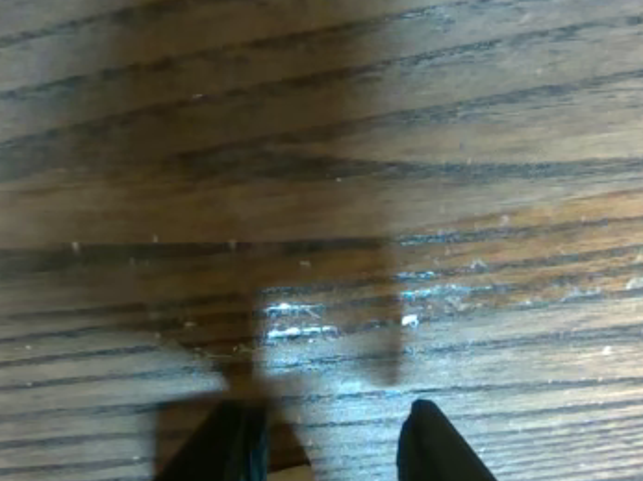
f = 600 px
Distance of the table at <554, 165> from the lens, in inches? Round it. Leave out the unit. 4
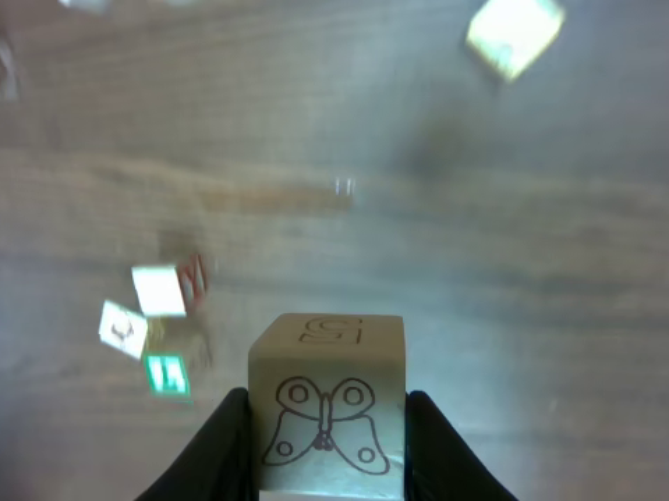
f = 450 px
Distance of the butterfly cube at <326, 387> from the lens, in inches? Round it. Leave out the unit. 3
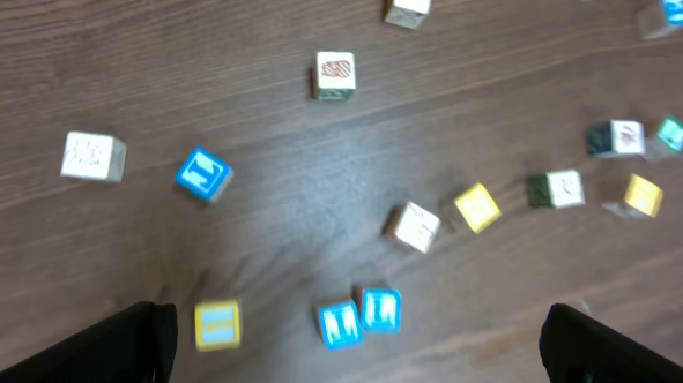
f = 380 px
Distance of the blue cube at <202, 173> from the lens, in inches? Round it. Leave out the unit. 11
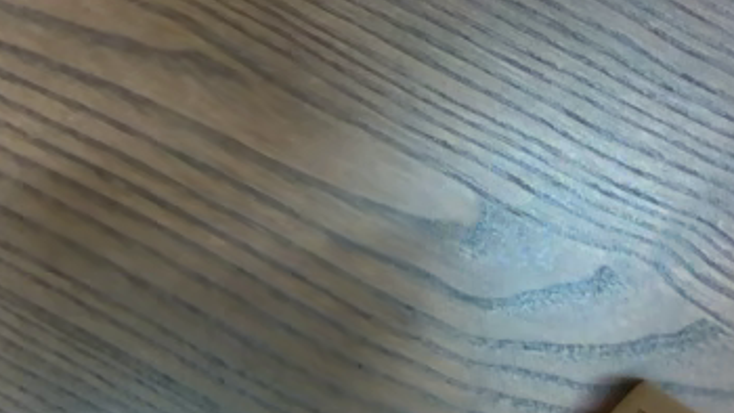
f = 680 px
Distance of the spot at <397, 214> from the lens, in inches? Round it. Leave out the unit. 7
